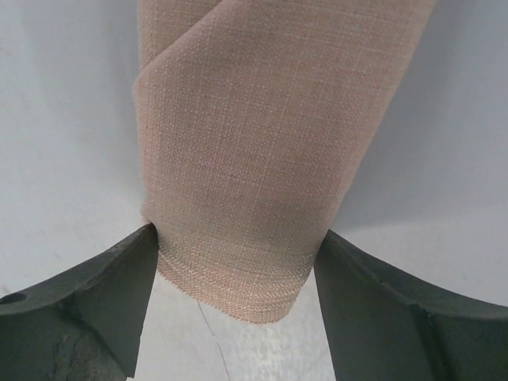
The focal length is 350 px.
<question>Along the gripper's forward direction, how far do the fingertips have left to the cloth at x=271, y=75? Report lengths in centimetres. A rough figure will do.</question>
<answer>roughly 1 centimetre</answer>
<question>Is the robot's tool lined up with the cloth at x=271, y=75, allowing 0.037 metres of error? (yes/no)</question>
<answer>no</answer>
